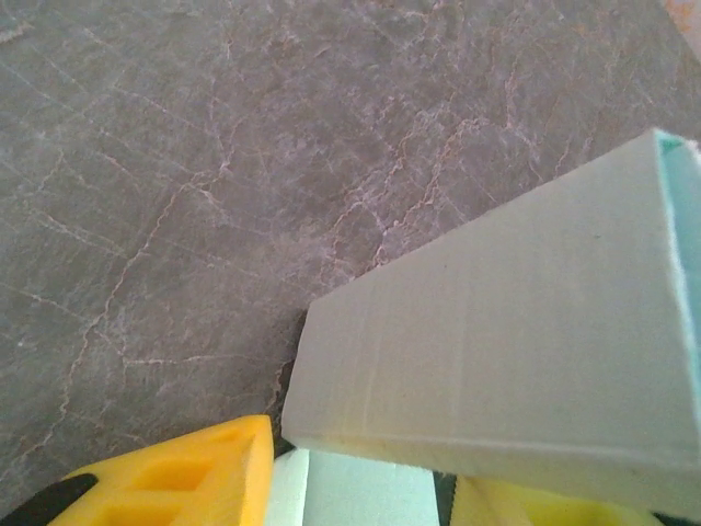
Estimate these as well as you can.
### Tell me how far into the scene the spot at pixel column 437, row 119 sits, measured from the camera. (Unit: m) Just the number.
0.202

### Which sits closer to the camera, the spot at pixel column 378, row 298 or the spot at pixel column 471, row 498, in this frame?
spot at pixel column 471, row 498

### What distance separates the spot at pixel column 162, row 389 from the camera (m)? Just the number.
0.112

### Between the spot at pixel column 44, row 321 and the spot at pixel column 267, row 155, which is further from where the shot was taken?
spot at pixel column 267, row 155

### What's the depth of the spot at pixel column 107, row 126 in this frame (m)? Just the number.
0.127

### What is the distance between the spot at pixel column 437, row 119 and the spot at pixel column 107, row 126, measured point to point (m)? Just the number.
0.139

